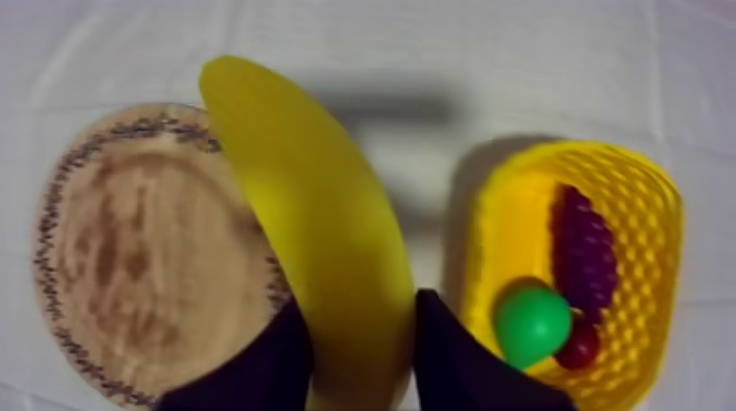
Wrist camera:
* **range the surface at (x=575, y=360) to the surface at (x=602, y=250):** 0.10 m.
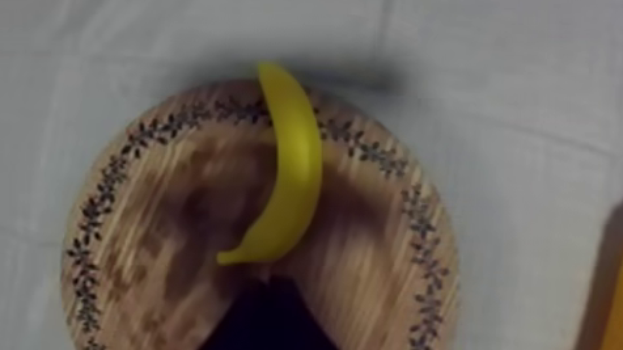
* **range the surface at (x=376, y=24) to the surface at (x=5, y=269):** 0.38 m.
